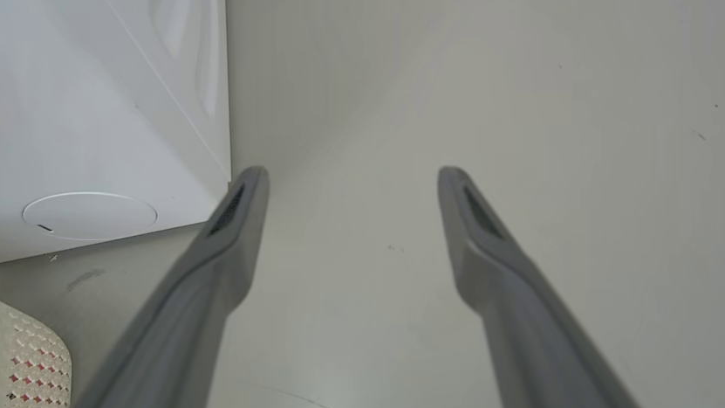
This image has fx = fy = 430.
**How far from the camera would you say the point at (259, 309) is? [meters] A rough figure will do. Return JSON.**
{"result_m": 0.46}

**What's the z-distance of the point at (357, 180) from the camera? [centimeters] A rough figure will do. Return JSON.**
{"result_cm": 51}

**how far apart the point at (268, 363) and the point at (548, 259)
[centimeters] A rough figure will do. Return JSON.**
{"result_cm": 30}

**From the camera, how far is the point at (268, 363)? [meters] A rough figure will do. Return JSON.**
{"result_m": 0.43}

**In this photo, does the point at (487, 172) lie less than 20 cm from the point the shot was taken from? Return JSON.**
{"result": false}

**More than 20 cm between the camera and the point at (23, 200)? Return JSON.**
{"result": true}

